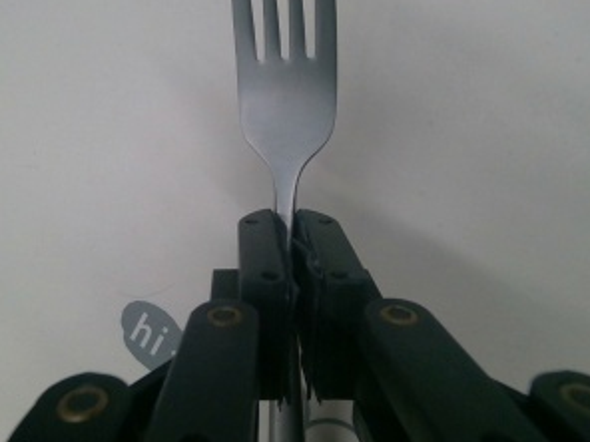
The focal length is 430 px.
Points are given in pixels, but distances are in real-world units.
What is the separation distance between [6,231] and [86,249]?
3.7 cm

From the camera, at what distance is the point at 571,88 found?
0.416 feet

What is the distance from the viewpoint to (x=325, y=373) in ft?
0.256

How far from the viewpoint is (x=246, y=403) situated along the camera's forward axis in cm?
5.2

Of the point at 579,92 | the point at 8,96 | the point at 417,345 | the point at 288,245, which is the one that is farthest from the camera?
the point at 8,96

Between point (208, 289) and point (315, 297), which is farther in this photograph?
point (208, 289)

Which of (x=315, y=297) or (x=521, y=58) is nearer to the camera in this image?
(x=315, y=297)

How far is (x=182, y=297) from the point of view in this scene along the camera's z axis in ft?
0.458

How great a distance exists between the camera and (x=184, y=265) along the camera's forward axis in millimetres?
141

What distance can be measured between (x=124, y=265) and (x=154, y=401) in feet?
0.305

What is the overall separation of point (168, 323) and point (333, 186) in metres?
0.070

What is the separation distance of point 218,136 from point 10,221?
0.088 metres

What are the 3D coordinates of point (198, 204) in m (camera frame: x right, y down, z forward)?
(-0.033, -0.006, 0.142)

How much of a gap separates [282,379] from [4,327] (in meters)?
0.130

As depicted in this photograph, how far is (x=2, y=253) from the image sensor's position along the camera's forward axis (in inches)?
6.03

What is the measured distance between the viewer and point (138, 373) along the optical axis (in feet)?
0.456

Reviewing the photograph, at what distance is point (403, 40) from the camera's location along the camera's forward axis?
0.136m

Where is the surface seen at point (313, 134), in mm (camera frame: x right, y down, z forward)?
(4, -20, 99)

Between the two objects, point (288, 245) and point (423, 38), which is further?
point (423, 38)

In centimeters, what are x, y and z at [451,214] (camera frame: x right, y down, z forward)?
(4.4, -0.2, 12.9)

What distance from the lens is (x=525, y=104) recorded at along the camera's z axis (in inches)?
5.05

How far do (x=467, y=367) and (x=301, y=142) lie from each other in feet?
0.191

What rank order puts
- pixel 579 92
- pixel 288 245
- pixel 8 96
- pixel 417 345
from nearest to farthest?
pixel 417 345 < pixel 288 245 < pixel 579 92 < pixel 8 96
